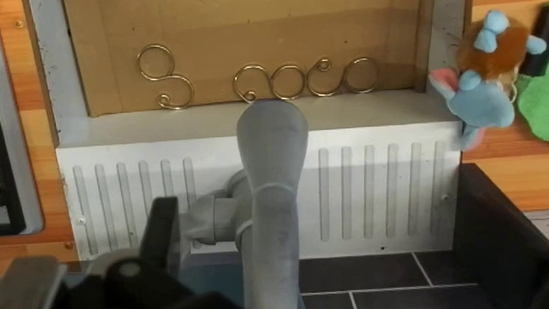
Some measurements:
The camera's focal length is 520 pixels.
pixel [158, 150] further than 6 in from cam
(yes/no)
Yes
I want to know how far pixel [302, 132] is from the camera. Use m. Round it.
Maybe 0.25 m.
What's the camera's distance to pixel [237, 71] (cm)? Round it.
Looks like 47 cm.
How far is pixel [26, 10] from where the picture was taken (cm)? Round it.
Depth: 36 cm.
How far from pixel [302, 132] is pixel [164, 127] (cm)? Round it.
Looks like 20 cm.
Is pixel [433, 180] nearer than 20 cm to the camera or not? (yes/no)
No
